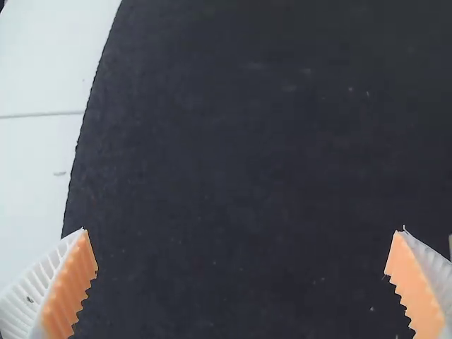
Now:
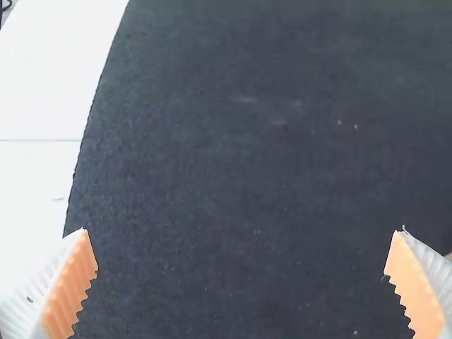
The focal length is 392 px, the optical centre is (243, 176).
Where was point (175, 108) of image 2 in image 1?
[180, 76]
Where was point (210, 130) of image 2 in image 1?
[217, 97]
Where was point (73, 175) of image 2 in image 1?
[76, 147]
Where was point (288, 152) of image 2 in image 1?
[297, 120]
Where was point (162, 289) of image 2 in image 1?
[166, 264]
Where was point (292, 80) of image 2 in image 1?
[300, 47]
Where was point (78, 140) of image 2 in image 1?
[80, 113]
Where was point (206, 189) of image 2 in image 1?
[212, 158]
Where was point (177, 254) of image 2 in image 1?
[182, 226]
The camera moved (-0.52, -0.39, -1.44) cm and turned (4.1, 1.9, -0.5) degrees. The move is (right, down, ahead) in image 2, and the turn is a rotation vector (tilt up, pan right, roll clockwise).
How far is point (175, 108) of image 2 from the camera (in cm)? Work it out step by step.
Match in image 1: (180, 76)
Lens distortion: small
Without the rotation = (180, 76) rotated by (-4.1, -1.9, 0.5) degrees = (168, 104)
Parallax in x = 168 - 175 = -7 px, too small to triangulate
Estimated depth ≈ 42.4 cm
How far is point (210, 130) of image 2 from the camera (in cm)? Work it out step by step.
Match in image 1: (217, 97)
Lens distortion: small
Without the rotation = (217, 97) rotated by (-4.1, -1.9, 0.5) degrees = (205, 125)
Parallax in x = 205 - 210 = -5 px, too small to triangulate
Estimated depth ≈ 41.3 cm
